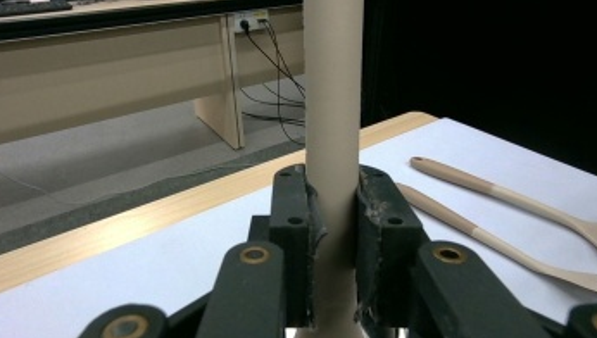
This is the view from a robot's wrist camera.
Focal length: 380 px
What is the distance between the camera and pixel <444, 104>? No need to be exact. Answer in a sentence.
I'd say 1.5 metres.

What depth would a depth sensor at the camera report for the handle at <332, 135>? No need to be exact. Answer in a sentence.
It's roughly 0.1 metres from the lens.

What is the depth value of pixel <154, 143>? No need to be exact. Tell me briefly.
2.1 metres, roughly.

